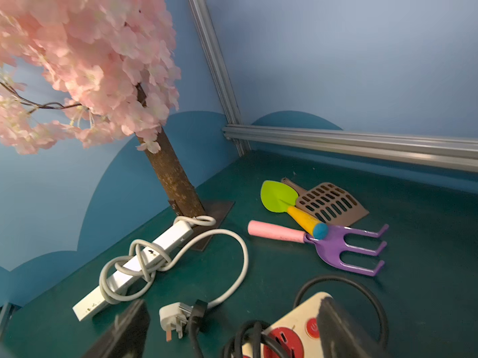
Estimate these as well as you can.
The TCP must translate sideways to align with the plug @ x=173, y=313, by 7.7 centimetres to the left.
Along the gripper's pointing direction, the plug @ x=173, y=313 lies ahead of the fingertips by 14.0 centimetres.
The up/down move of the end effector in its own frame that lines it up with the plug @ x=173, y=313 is 19.3 centimetres down.
